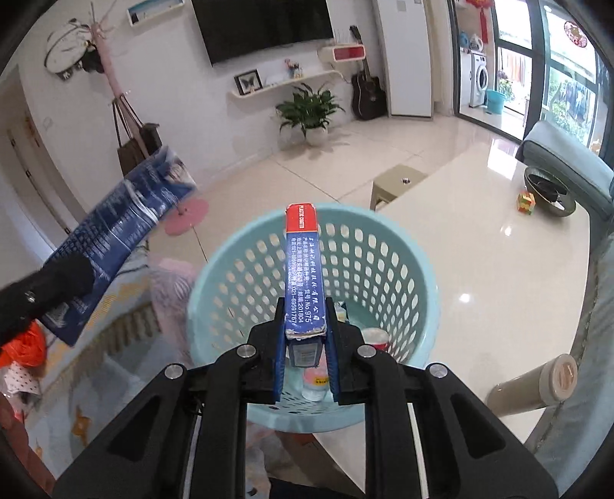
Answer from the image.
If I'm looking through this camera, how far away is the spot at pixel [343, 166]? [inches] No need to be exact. Close to 62 in.
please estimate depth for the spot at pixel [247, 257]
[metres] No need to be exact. Around 0.32 m.
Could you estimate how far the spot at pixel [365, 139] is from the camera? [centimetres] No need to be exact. The depth is 181 cm.
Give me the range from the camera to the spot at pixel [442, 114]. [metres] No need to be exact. Depth: 2.07 m.
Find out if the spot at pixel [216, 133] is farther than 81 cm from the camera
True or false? True.
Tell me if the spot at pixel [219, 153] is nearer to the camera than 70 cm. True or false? False.
